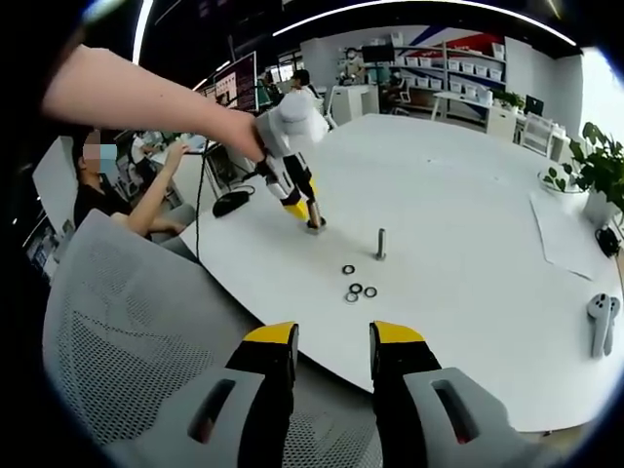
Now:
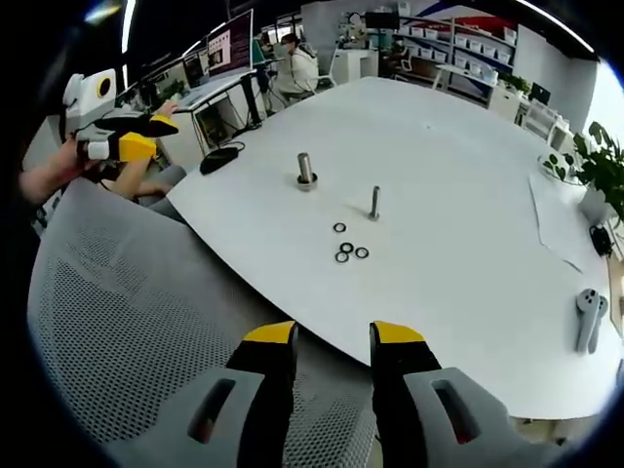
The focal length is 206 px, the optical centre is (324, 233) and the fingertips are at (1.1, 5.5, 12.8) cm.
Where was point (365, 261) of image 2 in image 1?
[374, 300]
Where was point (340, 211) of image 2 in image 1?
[348, 253]
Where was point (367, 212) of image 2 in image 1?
[374, 253]
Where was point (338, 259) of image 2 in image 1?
[348, 299]
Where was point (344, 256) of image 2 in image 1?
[354, 296]
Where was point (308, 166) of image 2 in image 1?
[316, 211]
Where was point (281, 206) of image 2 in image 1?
[292, 250]
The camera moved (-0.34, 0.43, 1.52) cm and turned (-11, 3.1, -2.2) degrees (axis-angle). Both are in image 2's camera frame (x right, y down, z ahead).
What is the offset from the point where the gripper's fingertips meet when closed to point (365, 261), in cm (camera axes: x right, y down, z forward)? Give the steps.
In image 1: (374, 300)
Lens distortion: small
Corrected for the turn = (374, 300) rotated by (11, -3.1, 2.2) degrees = (359, 259)
Disparity in x = 359 - 365 = -6 px, too small to triangulate
Depth by eye ≈ 26.6 cm
Right of the camera = (x - centre x) × depth / focal length = (365 - 324) × 26.6 / 206 = 5.3 cm
Down from the camera = (y - centre y) × depth / focal length = (261 - 233) × 26.6 / 206 = 3.6 cm
From the fingertips = (right, down, depth) - fingertips = (5.3, 3.6, 26.6) - (1.1, 5.5, 12.8) = (4.2, -1.9, 13.8) cm
Would the fingertips close on that exact spot? no
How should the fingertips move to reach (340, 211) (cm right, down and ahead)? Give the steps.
In image 1: (348, 253)
Lens distortion: small
Corrected for the turn = (348, 253) rotated by (11, -3.1, 2.2) degrees = (337, 214)
Disparity in x = 337 - 340 = -3 px, too small to triangulate
Depth by eye ≈ 32.1 cm
Right of the camera = (x - centre x) × depth / focal length = (340 - 324) × 32.1 / 206 = 2.5 cm
Down from the camera = (y - centre y) × depth / focal length = (211 - 233) × 32.1 / 206 = -3.4 cm
From the fingertips = (right, down, depth) - fingertips = (2.5, -3.4, 32.1) - (1.1, 5.5, 12.8) = (1.4, -8.9, 19.3) cm
Would the fingertips close on that exact spot? no
